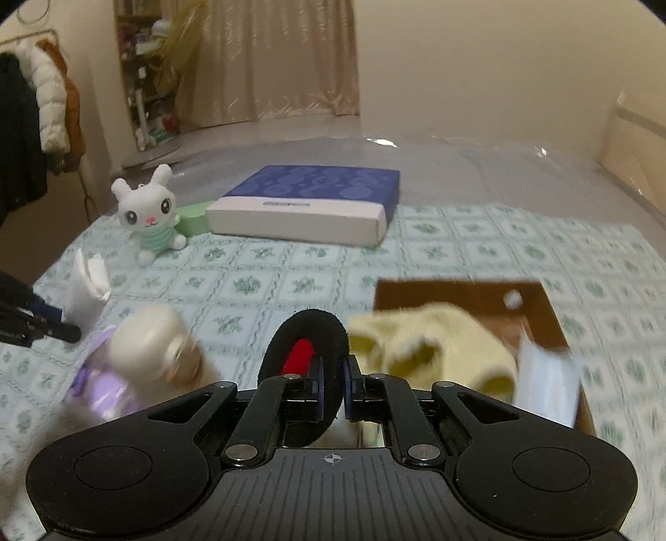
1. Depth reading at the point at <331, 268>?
48.4 cm
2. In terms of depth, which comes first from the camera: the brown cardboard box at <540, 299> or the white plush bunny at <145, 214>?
The brown cardboard box
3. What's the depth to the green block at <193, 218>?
59.5 cm
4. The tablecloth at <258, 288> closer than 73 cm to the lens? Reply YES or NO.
YES
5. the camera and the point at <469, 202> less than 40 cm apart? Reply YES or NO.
NO
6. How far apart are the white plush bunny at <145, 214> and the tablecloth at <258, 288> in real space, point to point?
26.9 cm
